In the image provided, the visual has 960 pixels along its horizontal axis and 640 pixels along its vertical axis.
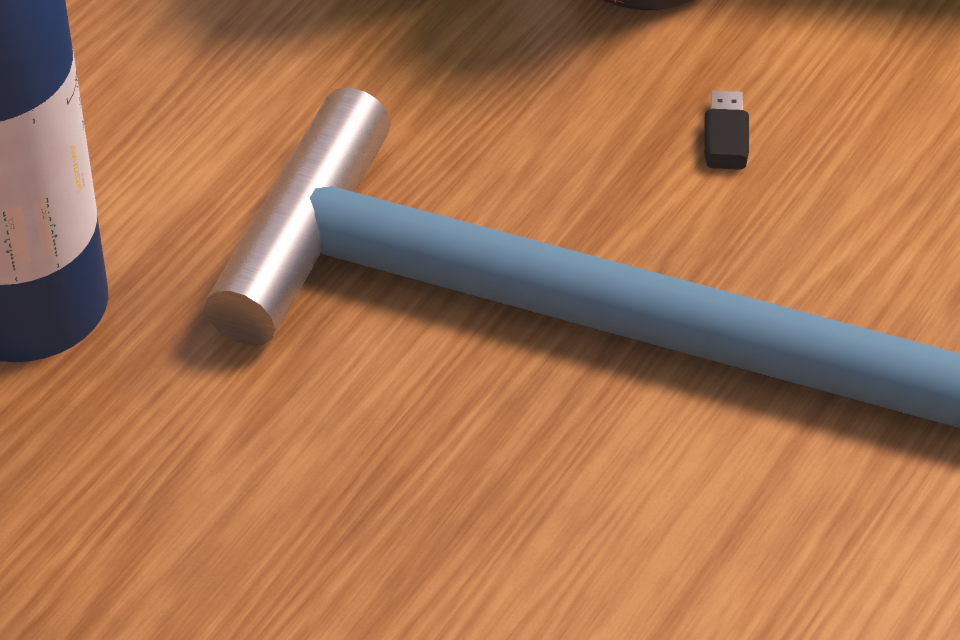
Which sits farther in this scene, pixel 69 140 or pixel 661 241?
pixel 661 241

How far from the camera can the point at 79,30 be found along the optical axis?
3.499 feet

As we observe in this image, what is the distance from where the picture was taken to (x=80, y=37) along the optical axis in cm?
106.4

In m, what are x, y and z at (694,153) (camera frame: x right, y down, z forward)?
(0.081, -0.063, 1.020)

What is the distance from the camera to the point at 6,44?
84.7cm

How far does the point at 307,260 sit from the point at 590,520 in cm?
14.4

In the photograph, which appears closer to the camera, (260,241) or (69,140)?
(69,140)

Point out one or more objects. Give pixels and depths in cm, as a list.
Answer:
- USB stick (726, 131): 101.6 cm

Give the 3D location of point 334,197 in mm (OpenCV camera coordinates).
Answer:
(-52, -44, 968)

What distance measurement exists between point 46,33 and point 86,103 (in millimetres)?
182

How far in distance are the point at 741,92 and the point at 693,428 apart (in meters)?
0.164

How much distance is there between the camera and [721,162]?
1012mm

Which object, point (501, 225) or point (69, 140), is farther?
point (501, 225)

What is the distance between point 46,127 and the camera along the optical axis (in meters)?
0.879

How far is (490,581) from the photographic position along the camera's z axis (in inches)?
34.86

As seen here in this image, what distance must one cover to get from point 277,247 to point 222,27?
150mm

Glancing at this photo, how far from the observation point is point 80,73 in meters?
1.050

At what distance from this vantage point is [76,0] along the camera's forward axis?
1.078m
